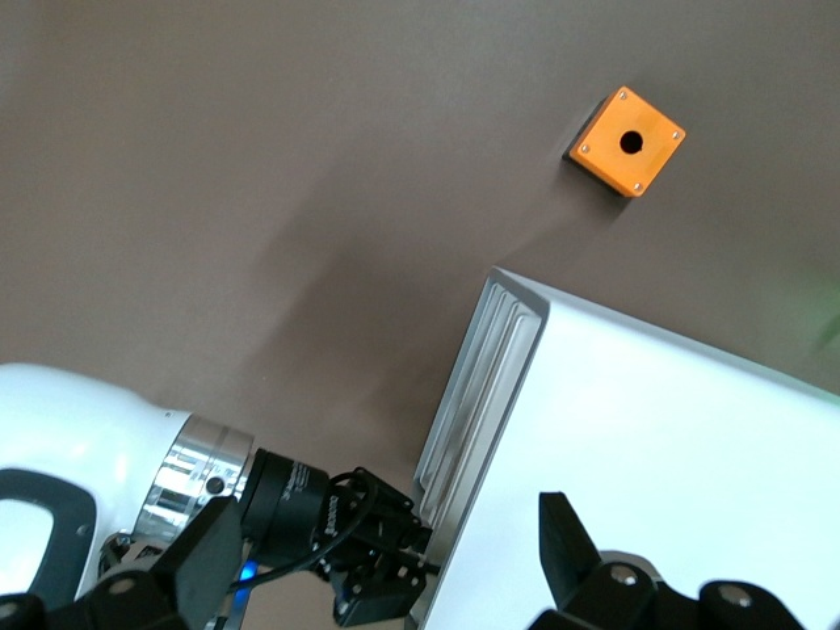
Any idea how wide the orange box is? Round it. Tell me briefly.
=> About 3 in.
